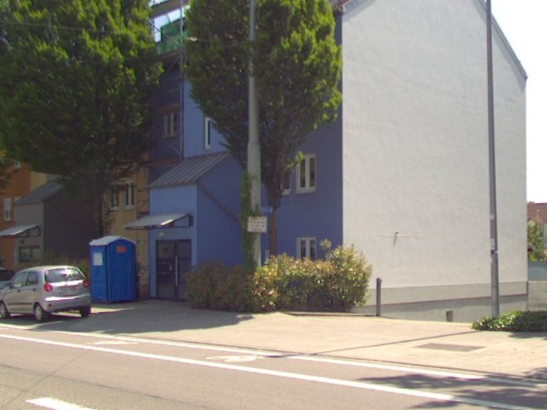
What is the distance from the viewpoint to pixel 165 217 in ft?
86.9

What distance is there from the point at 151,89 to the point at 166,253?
613cm

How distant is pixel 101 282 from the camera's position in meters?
26.2

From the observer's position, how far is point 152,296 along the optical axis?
27.0m

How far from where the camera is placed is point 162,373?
10.2m

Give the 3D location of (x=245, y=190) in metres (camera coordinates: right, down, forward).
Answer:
(-0.93, -0.49, 26.66)

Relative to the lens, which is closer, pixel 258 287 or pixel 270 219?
pixel 258 287

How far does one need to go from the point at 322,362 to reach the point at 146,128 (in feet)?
66.2

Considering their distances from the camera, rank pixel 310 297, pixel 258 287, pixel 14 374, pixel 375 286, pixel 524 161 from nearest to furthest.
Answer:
pixel 14 374 → pixel 258 287 → pixel 310 297 → pixel 375 286 → pixel 524 161

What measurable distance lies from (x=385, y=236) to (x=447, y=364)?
13.9m

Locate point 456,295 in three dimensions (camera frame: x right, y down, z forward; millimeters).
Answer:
(6943, 3318, 27523)

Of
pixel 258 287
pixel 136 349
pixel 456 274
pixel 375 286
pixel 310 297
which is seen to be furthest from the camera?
pixel 456 274

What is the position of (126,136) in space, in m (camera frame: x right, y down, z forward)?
(-5.33, -2.43, 28.61)

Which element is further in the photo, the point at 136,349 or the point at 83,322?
the point at 83,322

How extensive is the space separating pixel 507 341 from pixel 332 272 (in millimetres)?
9253

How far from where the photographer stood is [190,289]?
22.9m

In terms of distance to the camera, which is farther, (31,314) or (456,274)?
(456,274)

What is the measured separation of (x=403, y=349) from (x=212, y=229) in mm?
13368

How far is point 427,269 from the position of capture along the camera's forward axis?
86.7 feet

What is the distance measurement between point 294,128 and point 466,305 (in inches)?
424

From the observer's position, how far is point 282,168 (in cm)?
2250

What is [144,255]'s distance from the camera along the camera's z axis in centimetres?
3233

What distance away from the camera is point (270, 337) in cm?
1616
